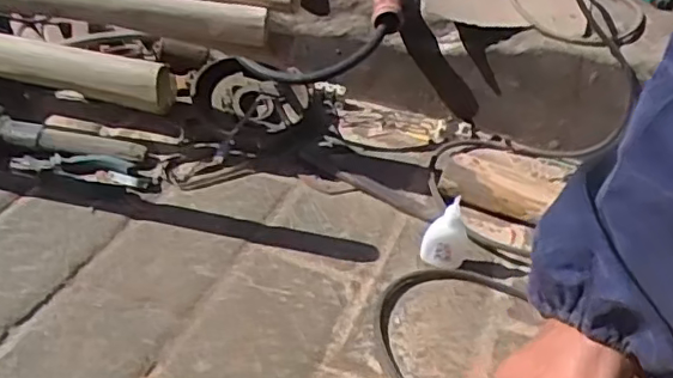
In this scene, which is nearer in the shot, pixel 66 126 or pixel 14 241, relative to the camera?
pixel 14 241

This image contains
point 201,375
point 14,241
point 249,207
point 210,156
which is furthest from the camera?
point 210,156

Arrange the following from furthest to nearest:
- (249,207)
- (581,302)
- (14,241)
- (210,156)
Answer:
(210,156) → (249,207) → (14,241) → (581,302)

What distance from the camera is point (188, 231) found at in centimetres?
69.9

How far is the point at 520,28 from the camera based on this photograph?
2.755 feet

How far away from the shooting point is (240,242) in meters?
0.698

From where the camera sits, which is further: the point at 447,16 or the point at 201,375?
the point at 447,16

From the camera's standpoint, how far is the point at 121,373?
0.553m

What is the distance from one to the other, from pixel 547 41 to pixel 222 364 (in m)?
0.553

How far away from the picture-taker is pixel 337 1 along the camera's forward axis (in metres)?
0.921

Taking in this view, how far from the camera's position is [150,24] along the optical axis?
71.0 cm

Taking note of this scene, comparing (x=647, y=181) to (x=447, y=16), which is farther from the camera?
(x=447, y=16)

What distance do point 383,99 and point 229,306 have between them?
42.3 cm

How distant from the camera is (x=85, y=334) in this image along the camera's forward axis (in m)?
0.581

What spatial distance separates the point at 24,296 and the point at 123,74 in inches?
8.82

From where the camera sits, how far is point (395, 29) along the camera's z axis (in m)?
0.849

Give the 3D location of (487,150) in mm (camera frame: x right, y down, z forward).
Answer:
(201, -52, 882)

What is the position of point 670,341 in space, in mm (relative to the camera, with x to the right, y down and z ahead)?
(141, 65, 282)

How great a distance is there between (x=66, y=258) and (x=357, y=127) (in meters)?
0.406

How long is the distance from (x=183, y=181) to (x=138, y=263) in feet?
0.468

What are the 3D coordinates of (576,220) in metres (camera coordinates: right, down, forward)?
(0.118, 0.016, 0.327)

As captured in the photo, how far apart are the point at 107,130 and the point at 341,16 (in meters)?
0.347

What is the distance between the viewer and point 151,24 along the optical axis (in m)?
0.709
